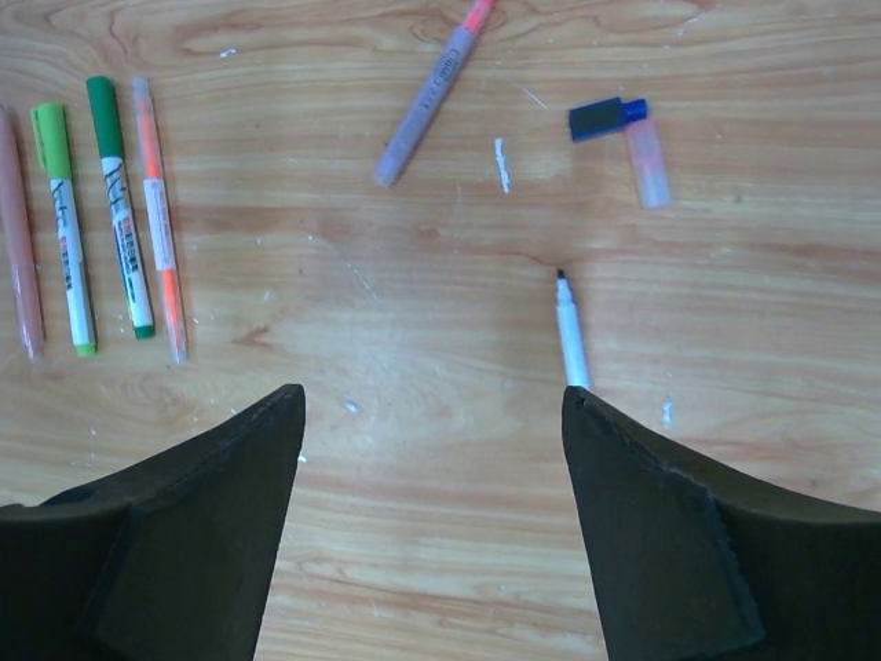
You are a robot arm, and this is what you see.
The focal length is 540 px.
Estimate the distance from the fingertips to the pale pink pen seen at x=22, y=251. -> roughly 28.8 cm
